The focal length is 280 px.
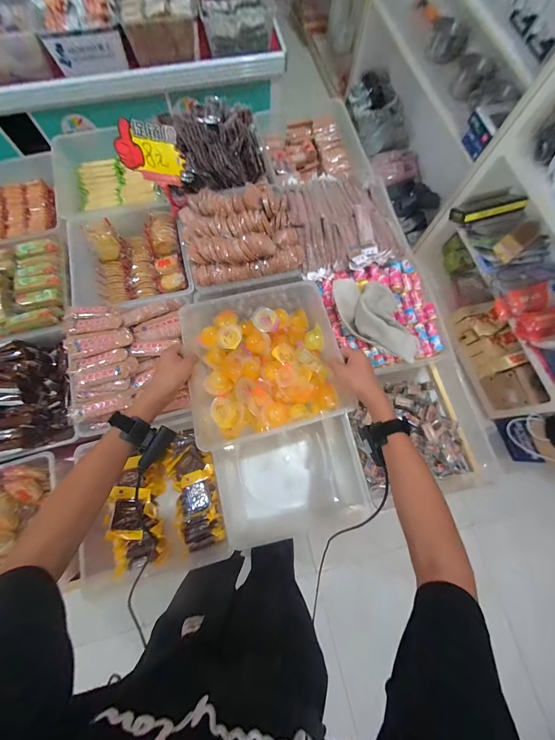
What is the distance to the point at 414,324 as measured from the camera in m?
0.69

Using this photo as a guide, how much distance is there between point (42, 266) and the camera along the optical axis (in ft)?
2.43

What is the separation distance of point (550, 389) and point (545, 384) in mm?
27

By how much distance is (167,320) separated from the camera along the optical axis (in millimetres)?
665

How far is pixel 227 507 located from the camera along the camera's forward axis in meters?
0.58

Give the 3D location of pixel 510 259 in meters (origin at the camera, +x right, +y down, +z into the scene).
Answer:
(0.884, -0.419, 1.063)

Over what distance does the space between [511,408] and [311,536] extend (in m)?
1.02

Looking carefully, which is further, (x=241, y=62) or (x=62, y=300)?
(x=241, y=62)

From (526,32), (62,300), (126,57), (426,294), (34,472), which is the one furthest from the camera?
(426,294)

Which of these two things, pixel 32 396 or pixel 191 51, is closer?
pixel 32 396

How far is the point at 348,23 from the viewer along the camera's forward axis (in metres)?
1.55

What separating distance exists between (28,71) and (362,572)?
1.83 meters

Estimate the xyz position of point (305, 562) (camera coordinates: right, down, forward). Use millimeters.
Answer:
(66, 447, 653)

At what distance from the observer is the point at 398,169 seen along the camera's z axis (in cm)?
149.5

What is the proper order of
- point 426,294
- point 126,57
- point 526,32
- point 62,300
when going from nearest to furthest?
1. point 62,300
2. point 526,32
3. point 126,57
4. point 426,294

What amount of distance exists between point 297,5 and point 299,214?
1.86 metres

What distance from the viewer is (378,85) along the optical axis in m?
1.44

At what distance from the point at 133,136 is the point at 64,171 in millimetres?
375

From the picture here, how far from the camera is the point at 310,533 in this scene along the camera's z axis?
2.225 ft

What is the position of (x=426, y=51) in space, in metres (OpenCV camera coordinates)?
(0.603, -1.293, 1.140)

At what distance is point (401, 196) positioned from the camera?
1462mm

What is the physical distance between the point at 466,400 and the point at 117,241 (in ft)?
5.22

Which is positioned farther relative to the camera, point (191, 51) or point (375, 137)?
point (375, 137)
